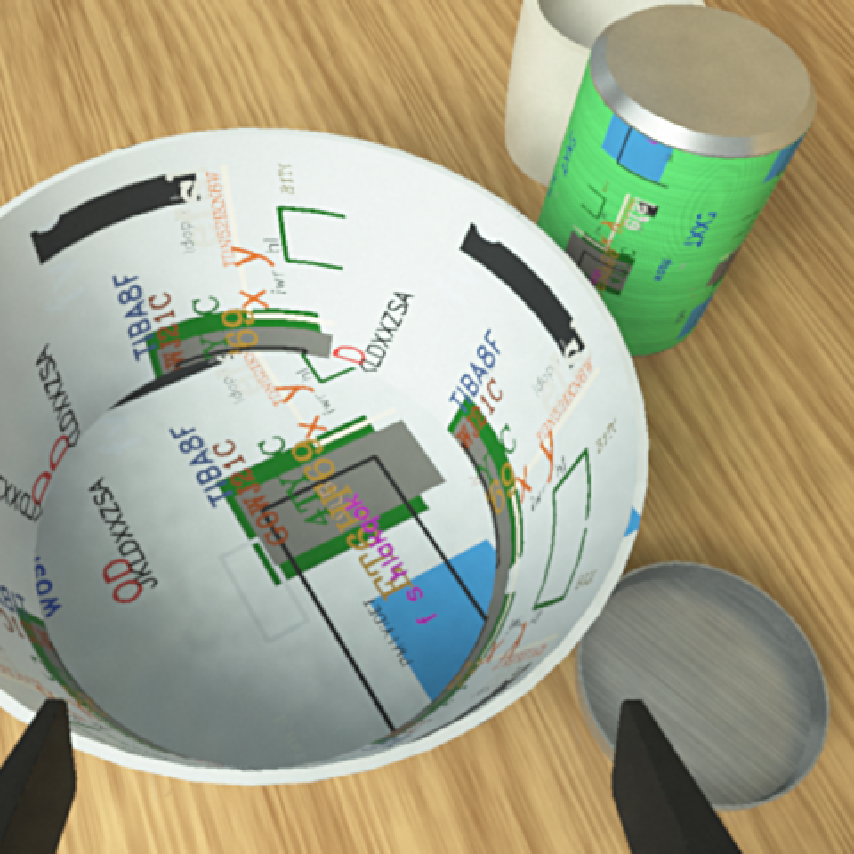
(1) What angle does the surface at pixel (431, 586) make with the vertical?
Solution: about 90°
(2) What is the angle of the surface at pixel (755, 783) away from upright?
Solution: about 90°
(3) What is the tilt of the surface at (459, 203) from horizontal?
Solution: about 78°
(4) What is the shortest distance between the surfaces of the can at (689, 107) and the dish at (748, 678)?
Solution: about 0.09m
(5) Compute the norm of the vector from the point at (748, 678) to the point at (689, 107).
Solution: about 0.18m
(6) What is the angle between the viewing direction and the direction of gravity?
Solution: about 34°
